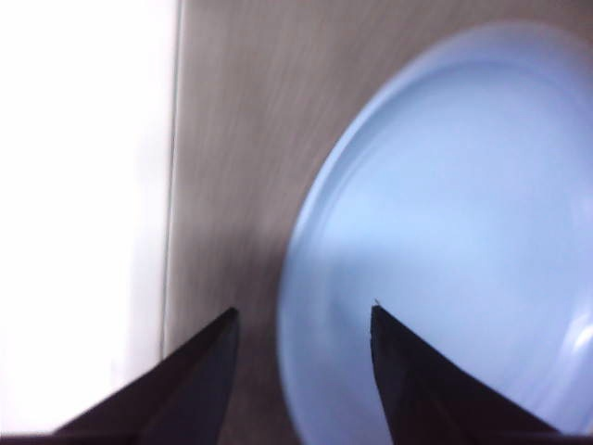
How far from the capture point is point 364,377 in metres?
0.174

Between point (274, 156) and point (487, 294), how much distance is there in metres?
0.122

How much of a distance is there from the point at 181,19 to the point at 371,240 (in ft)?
0.344

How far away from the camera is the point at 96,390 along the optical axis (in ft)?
0.483

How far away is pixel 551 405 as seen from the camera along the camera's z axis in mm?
212

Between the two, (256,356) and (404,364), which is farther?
(256,356)

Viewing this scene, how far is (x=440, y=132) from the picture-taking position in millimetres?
172

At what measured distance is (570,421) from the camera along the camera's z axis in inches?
8.24

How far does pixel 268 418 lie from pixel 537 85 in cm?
18.6

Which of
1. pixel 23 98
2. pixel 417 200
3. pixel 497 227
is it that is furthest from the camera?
pixel 497 227

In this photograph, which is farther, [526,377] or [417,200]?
[526,377]

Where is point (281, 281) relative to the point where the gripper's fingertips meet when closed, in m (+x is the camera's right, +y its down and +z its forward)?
(-0.010, -0.006, 0.043)

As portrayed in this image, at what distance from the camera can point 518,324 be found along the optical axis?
209mm

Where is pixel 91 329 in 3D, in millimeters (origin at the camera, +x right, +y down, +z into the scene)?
(-73, 37, 144)

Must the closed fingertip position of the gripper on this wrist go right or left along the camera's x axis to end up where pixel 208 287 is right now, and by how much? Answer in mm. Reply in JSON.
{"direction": "left", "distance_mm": 37}

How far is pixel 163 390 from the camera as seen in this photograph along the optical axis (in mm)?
79

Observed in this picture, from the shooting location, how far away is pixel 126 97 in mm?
137

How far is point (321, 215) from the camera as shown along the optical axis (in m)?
0.145

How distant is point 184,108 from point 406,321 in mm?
125

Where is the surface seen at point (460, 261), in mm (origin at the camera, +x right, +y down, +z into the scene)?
(71, 19, 191)

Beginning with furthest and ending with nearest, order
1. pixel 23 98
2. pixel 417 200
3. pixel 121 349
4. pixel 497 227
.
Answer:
pixel 497 227 > pixel 417 200 > pixel 121 349 > pixel 23 98

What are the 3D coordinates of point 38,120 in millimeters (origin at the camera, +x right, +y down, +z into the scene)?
(-82, -31, 130)

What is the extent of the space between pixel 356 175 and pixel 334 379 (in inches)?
3.18

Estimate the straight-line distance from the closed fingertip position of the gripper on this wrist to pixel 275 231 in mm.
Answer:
48

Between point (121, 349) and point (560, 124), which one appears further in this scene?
point (560, 124)

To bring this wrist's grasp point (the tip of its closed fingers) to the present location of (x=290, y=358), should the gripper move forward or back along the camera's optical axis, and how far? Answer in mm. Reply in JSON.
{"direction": "forward", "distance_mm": 23}

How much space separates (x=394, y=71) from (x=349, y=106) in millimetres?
24
